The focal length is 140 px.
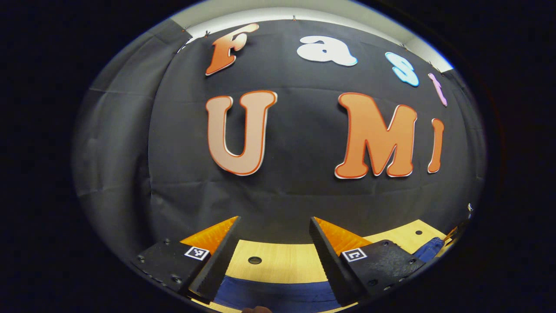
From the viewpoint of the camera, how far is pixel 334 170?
40.3 cm

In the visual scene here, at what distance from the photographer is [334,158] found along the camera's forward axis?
39.3 cm

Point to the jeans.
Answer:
(278, 293)

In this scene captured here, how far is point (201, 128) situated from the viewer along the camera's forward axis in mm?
433

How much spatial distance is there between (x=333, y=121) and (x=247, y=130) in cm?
25.4

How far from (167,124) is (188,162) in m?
0.18

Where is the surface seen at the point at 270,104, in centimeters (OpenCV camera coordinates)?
(-2.2, -17.8, 35.9)

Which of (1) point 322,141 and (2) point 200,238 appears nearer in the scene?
(2) point 200,238

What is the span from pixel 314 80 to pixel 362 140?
0.823ft

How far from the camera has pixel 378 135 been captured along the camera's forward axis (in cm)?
35.2

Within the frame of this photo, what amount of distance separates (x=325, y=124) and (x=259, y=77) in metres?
0.26

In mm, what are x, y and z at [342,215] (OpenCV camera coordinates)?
(244, 237, 454)

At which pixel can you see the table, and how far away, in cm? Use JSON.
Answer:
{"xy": [282, 261], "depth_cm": 43.3}

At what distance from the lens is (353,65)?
316mm

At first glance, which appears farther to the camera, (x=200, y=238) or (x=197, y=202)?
(x=197, y=202)

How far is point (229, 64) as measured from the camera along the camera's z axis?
0.36 metres

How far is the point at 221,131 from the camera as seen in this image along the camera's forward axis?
0.42 m

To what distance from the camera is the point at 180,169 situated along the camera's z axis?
1.377 feet
